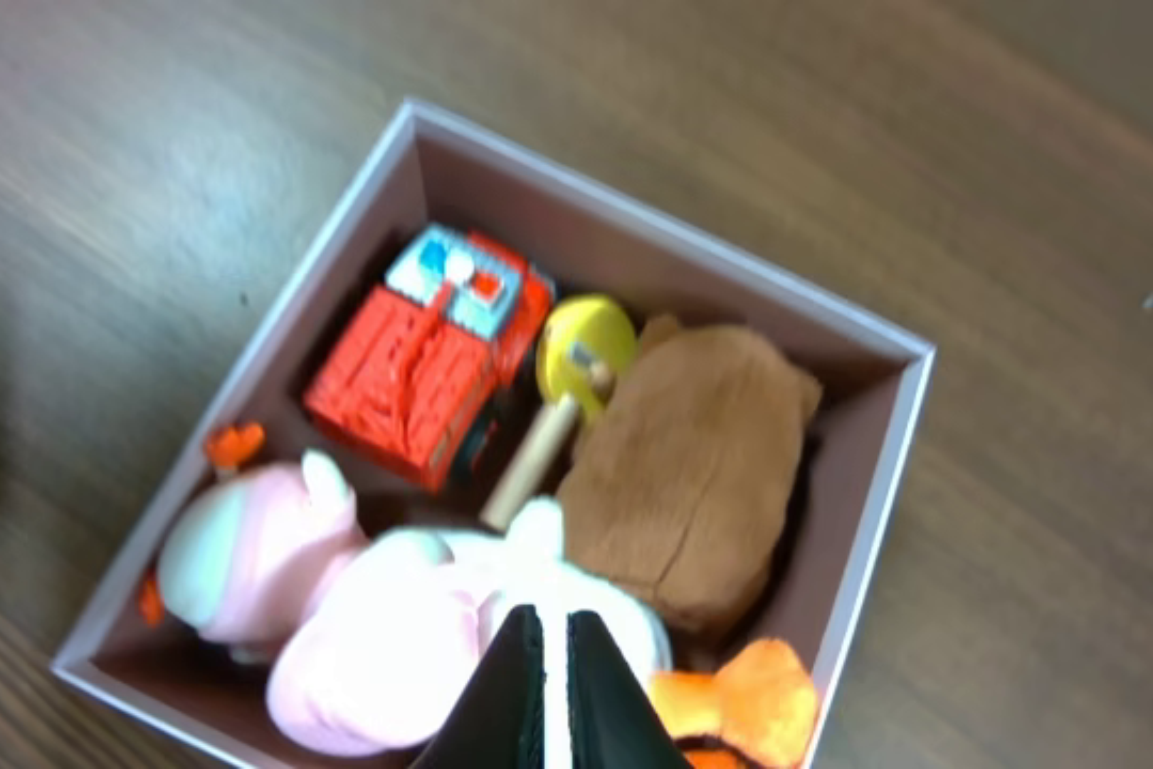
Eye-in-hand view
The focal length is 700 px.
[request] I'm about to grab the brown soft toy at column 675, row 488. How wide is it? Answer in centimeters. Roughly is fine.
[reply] Approximately 7cm.
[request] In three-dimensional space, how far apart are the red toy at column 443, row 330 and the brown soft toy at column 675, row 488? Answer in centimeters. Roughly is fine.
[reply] They're about 9cm apart.
